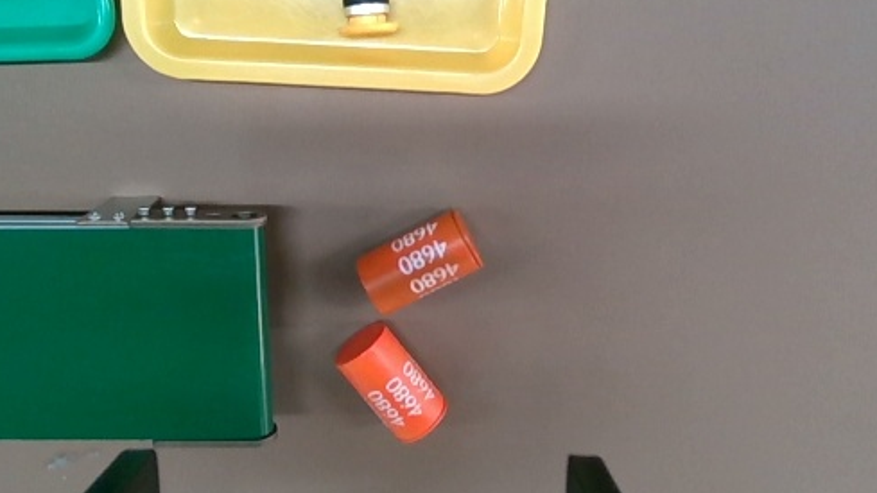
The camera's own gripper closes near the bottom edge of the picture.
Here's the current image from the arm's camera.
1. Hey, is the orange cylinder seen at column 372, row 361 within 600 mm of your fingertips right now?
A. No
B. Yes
B. Yes
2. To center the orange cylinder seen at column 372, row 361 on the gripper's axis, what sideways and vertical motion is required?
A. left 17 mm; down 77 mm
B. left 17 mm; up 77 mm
A. left 17 mm; down 77 mm
